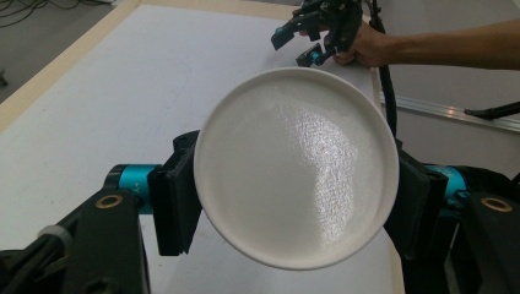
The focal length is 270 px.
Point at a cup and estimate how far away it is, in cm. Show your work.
Pixel: (297, 167)
Opposite edges: (226, 239), (367, 99)
Apparent size = √((367 − 226)² + (239 − 99)²) = 199 px
Real size ≈ 6.0 cm
Distance from the camera = focal length × real size / apparent size = 270 × 6.0 / 199 = 8.1 cm
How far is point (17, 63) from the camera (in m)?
1.482
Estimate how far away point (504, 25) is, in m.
0.378
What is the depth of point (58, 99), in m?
0.400
